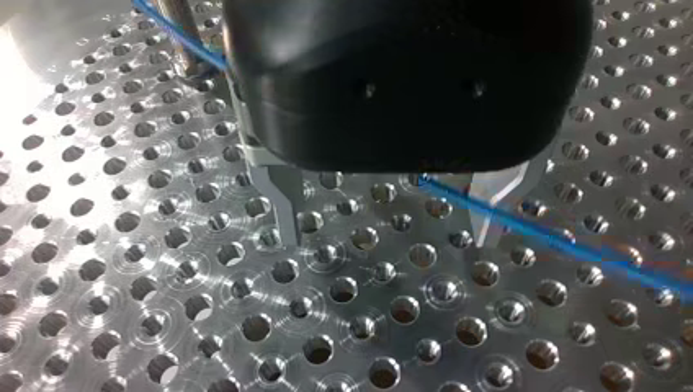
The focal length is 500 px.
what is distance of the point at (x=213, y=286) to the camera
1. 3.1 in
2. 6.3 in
2
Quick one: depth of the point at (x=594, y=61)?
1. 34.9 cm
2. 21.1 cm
2
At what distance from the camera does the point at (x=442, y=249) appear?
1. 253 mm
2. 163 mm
2
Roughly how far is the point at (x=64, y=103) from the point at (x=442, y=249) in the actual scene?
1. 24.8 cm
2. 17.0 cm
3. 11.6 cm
2
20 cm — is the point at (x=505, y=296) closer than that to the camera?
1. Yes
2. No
1
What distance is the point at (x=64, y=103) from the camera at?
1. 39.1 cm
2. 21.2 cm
2
